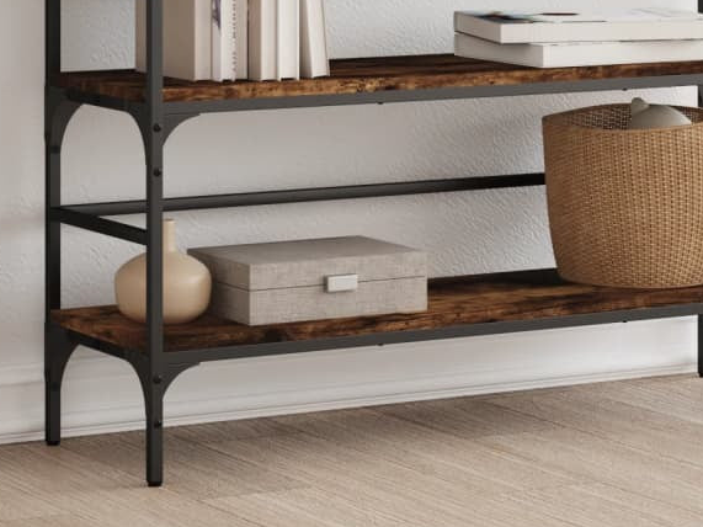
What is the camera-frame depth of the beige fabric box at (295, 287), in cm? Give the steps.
Edge pixels: (211, 288), (428, 270)
Actual size parallel to the image plane ≈ 27.8 cm
Size in the image = √((428 - 211)² + (288 - 270)²) = 218 px
Focal length ≈ 3690 px
Distance = focal length × actual size / size in the image = 3690 × 27.8 / 218 = 470.6 cm
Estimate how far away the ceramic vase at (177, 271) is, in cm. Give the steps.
Edge pixels: (166, 218), (166, 323)
Actual size parallel to the image plane ≈ 13.1 cm
Size in the image = 323 - 218 = 105 px
Distance = focal length × actual size / size in the image = 3690 × 13.1 / 105 = 460.4 cm
